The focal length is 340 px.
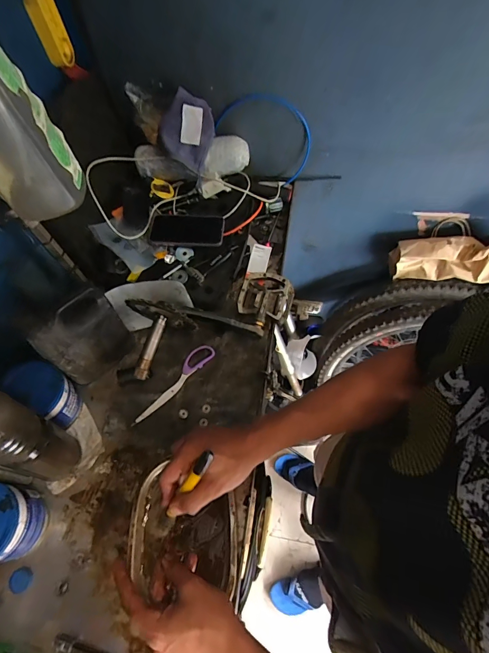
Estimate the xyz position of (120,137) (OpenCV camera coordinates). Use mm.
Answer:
(-262, -396, 718)

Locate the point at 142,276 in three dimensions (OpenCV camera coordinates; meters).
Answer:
(-0.204, -0.098, 0.680)

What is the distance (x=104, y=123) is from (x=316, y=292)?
83.9 centimetres

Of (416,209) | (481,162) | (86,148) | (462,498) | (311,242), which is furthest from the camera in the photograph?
(311,242)

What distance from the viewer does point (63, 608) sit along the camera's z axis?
47.7 cm

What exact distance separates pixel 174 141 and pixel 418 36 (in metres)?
0.447

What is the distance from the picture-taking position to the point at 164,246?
0.706 meters

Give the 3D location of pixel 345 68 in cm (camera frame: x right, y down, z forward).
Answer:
(15.5, -40.1, 54.6)

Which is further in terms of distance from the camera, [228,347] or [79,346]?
[228,347]

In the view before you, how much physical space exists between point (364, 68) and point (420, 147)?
0.304 m

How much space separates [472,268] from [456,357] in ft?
2.340

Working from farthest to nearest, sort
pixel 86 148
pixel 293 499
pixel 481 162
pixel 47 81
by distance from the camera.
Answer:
1. pixel 293 499
2. pixel 481 162
3. pixel 86 148
4. pixel 47 81

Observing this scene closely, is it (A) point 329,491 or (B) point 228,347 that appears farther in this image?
(B) point 228,347

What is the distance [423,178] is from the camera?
33.32 inches

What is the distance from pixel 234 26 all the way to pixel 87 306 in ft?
1.725

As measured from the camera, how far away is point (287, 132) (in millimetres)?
766

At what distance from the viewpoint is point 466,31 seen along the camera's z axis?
50.4 centimetres

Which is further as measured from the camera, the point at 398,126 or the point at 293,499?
the point at 293,499

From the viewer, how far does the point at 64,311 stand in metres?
0.513

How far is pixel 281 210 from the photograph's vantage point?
830 millimetres

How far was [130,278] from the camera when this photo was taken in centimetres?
68.2

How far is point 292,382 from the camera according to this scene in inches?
46.12

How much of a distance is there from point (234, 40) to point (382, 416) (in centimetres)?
67.0
